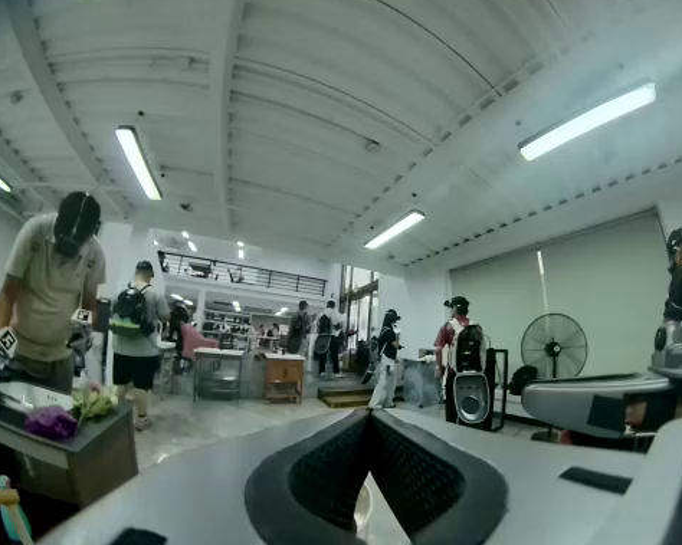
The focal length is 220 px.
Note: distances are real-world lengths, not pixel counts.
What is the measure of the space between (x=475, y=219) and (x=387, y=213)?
1.303 m

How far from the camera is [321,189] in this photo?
265.7cm

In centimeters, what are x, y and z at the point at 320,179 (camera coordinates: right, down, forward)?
(-25.1, -108.6, 247.6)

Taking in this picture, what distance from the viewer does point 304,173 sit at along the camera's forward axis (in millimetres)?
2403

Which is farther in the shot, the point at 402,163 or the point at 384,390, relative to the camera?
the point at 384,390

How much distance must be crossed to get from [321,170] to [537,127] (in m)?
2.129

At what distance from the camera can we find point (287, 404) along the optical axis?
115.43 inches

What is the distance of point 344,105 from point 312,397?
4.051 m

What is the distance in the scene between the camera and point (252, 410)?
100.09 inches

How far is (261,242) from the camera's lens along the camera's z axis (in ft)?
12.760

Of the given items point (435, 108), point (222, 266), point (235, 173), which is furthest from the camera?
point (222, 266)

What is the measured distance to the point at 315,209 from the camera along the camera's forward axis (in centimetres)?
310.5

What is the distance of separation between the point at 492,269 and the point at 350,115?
3179 millimetres

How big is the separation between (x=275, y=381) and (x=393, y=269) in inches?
129.62

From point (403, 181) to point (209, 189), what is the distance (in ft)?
8.138

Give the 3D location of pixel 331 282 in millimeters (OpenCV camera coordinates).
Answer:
(-266, 277, 6103)

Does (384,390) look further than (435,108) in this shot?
Yes

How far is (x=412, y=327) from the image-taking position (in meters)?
4.376

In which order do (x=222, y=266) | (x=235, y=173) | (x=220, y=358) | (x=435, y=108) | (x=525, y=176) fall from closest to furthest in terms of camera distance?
(x=435, y=108) → (x=525, y=176) → (x=235, y=173) → (x=220, y=358) → (x=222, y=266)

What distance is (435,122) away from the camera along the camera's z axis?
1587 millimetres

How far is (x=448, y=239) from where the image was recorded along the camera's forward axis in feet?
11.545

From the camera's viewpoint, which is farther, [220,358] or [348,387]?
[348,387]

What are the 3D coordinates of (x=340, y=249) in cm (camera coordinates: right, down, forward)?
(-1.8, -45.3, 427.5)
